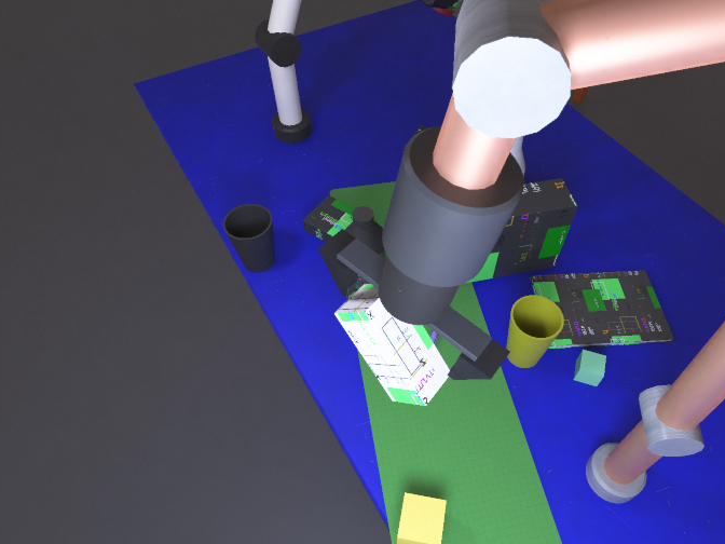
(1) If I'm looking through this camera, how far away is the cup near (533, 323) (centimetres)?
Solution: 78.7
(2) When you look at this photo, can you tell me which of the two, the box near (328, 218) or point (451, 78), is positioned farther away from the camera that took it?
Solution: point (451, 78)
(3) Estimate the camera's range to the book near (604, 309). Give it in centimetres.
Solution: 83.9
(4) What is the depth value of point (535, 175) (centimetres)?
Solution: 103.9
(5) Which has the larger depth value, point (210, 127) or point (530, 241)?
Solution: point (210, 127)
(6) Along the viewing direction, how far away is point (195, 409) (centimetres)?
Solution: 167.3
(7) Which of these two is further from the camera: point (1, 299), point (409, 501)?
Solution: point (1, 299)
